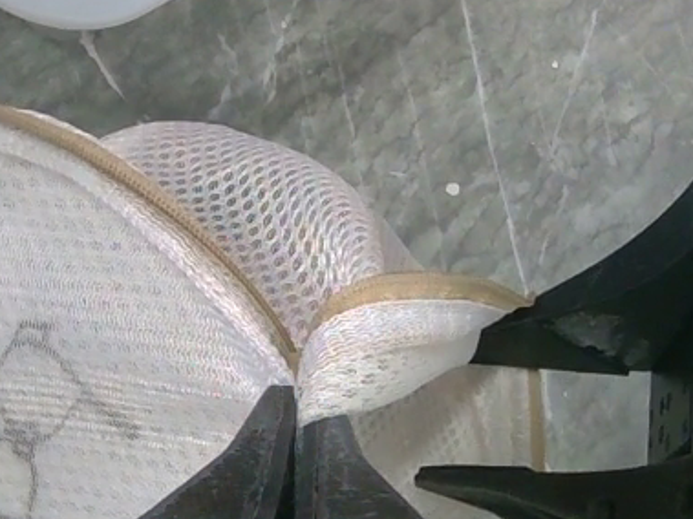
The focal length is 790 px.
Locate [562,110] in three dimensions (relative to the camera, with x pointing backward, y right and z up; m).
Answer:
(-0.420, 0.113, 0.077)

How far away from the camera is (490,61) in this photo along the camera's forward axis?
409 millimetres

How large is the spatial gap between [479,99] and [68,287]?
279mm

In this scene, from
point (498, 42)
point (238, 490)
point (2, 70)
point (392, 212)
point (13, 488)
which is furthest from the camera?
point (498, 42)

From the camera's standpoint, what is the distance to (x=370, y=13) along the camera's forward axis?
0.39 m

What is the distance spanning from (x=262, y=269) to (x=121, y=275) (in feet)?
0.10

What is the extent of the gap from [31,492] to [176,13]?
23.5 centimetres

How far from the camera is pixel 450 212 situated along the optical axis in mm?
383

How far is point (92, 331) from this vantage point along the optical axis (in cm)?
17.0

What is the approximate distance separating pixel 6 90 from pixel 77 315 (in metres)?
0.19

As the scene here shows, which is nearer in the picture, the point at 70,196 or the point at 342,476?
the point at 342,476

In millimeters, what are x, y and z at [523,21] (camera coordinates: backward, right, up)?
(-422, 93, 124)

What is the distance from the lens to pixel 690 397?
0.24 meters

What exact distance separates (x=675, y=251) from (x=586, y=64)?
240 mm

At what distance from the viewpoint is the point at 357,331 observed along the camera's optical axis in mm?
138

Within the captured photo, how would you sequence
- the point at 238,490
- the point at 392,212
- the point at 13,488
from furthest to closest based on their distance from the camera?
the point at 392,212, the point at 13,488, the point at 238,490

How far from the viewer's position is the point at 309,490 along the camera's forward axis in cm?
9.3

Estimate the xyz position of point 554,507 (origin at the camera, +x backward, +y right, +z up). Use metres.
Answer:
(-0.227, 0.061, -0.073)

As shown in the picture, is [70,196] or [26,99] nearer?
[70,196]

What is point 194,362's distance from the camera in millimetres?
159

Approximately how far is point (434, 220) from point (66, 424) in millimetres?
234

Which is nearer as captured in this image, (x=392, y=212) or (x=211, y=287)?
(x=211, y=287)

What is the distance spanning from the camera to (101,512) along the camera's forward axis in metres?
0.18
